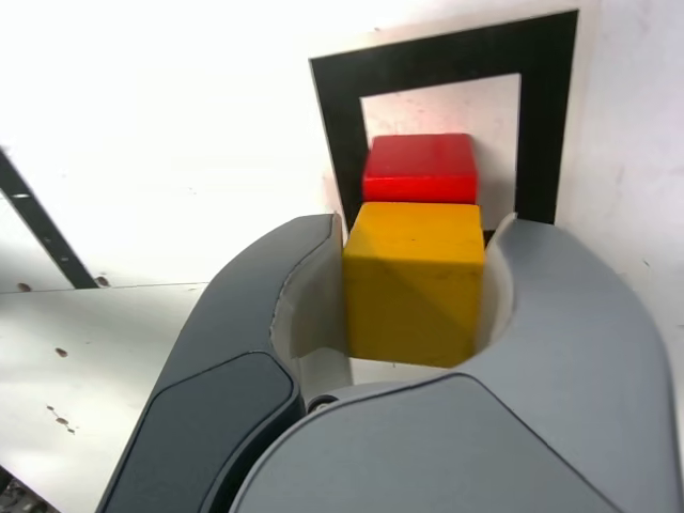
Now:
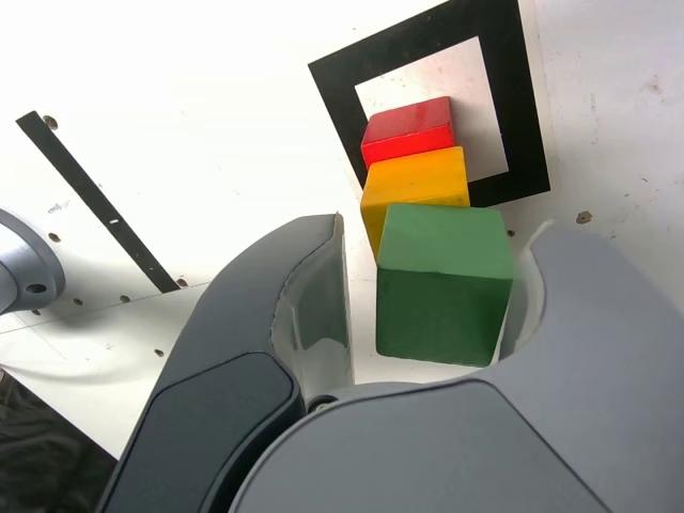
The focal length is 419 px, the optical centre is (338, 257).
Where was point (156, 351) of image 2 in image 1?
[57, 350]
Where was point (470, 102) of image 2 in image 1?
[492, 146]
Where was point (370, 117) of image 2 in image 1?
[372, 138]
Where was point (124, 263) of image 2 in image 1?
[29, 246]
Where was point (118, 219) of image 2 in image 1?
[28, 194]
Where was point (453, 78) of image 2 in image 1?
[479, 115]
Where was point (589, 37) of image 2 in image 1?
[638, 104]
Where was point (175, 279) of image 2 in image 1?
[94, 276]
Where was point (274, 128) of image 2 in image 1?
[251, 127]
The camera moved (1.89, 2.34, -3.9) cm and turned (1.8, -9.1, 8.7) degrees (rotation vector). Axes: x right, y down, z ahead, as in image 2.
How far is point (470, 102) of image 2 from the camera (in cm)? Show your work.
Match in image 1: (492, 146)
Lens distortion: small
Without the rotation = (492, 146) rotated by (-1.8, 9.1, -8.7) degrees = (551, 124)
Shift in x = 551 − 470 = 81 px
Pixels from centre = 551 − 338 = 213 px
Depth = (focal length × move right − pixels from centre × move ahead) / shift = (419 × 1.89 − 213 × (-3.9)) / 81 = (791.91 − (-830.7)) / 81 = 1622.61 / 81 = 20.0 cm
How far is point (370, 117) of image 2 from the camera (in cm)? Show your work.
Match in image 1: (372, 138)
Lens distortion: small
Without the rotation = (372, 138) rotated by (-1.8, 9.1, -8.7) degrees = (422, 141)
Shift in x = 422 − 370 = 52 px
Pixels from centre = 422 − 338 = 84 px
Depth = (focal length × move right − pixels from centre × move ahead) / shift = (419 × 1.89 − 84 × (-3.9)) / 52 = (791.91 − (-327.6)) / 52 = 1119.51 / 52 = 21.5 cm
